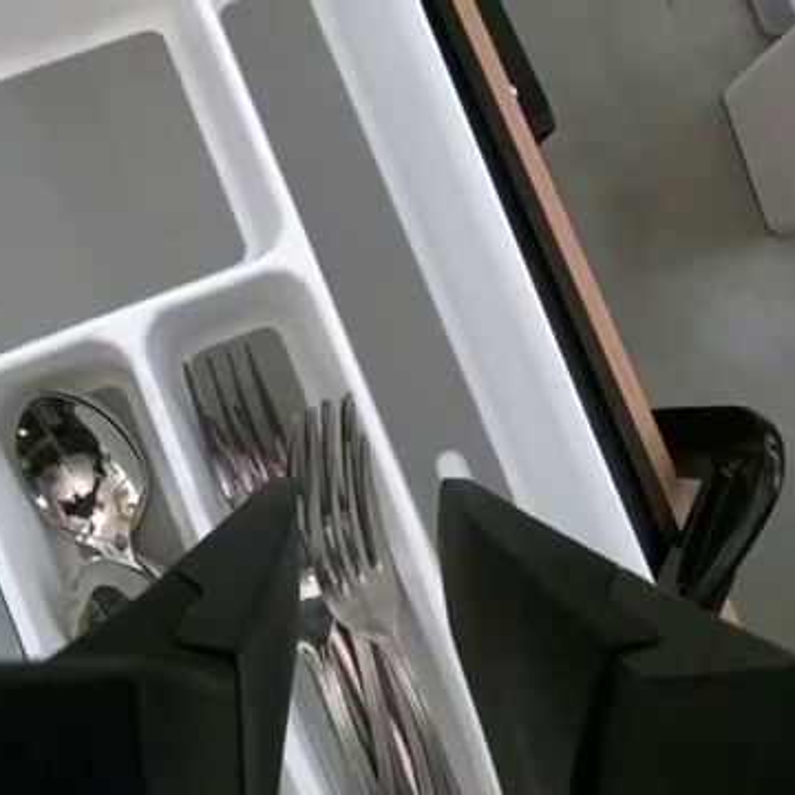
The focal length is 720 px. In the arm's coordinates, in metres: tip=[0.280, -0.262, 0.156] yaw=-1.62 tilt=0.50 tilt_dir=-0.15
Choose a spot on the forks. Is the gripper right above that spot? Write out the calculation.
Forks: at (338, 478)
Where the gripper would land: (306, 504)
Error right in the picture ≈ 0.009 m
Error up in the picture ≈ 0.009 m
Picture right, in the arm's axes = (cos(yaw), sin(yaw)) = (cos(-1.62), sin(-1.62)) = (-0.049, -0.999)
Picture up, in the arm's axes = (-sin(yaw), cos(yaw)) = (0.999, -0.049)
Move = error right · picture right + error up · picture up = 0.009 · (-0.049, -0.999) + 0.009 · (0.999, -0.049) = (0.009, -0.009) m
Goal = tip + move = (0.280, -0.262) + (0.009, -0.009) = (0.289, -0.271) m
Distance to move = √(0.009² + (-0.009)²) = 0.013 m
Lined up (within 0.02 m)? 0.013 < 0.02, so yes
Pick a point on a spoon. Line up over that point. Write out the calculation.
Spoon: at (76, 478)
Where the gripper would land: (306, 504)
Error right in the picture ≈ -0.075 m
Error up in the picture ≈ 0.008 m
Picture right, in the arm's axes = (cos(yaw), sin(yaw)) = (cos(-1.62), sin(-1.62)) = (-0.049, -0.999)
Picture up, in the arm's axes = (-sin(yaw), cos(yaw)) = (0.999, -0.049)
Move = error right · picture right + error up · picture up = -0.075 · (-0.049, -0.999) + 0.008 · (0.999, -0.049) = (0.012, 0.075) m
Goal = tip + move = (0.280, -0.262) + (0.012, 0.075) = (0.292, -0.187) m
Distance to move = √(0.012² + 0.075²) = 0.076 m
Lined up before the move (within 0.02 m)? 0.076 ≥ 0.02, so no
